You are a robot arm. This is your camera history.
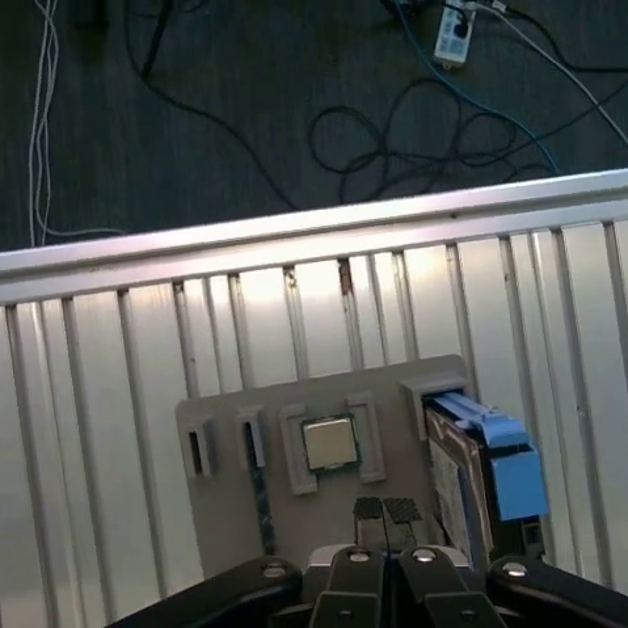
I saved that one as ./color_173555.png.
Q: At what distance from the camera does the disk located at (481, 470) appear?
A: about 22 centimeters
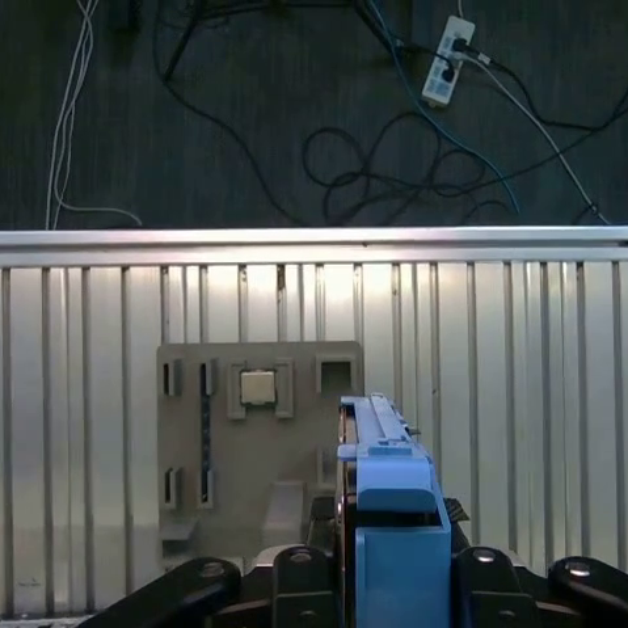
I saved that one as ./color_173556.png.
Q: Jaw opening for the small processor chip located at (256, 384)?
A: about 3 centimeters
